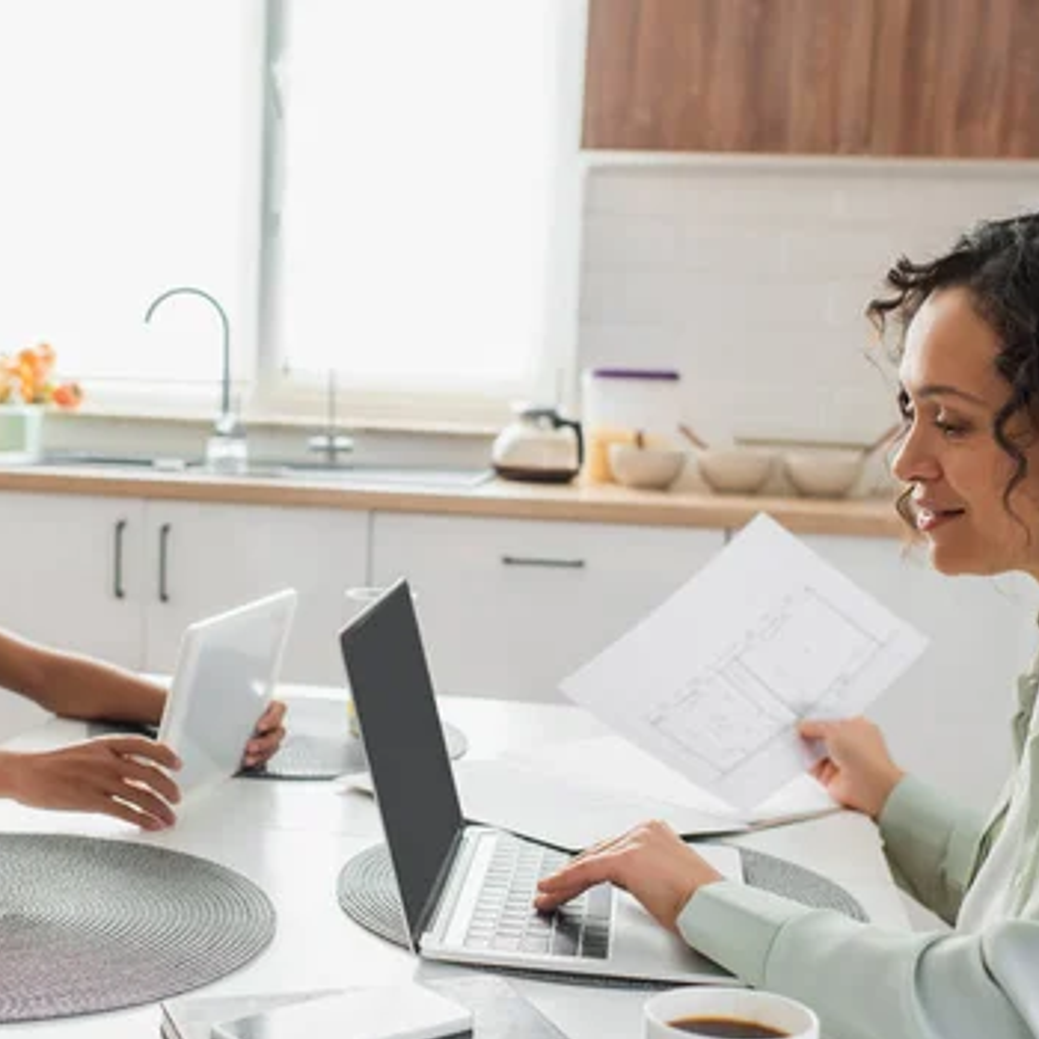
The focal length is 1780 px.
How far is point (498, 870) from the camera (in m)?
1.31
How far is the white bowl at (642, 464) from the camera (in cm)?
355.9
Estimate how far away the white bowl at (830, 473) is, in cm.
351.2
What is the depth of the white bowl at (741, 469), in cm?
353.9
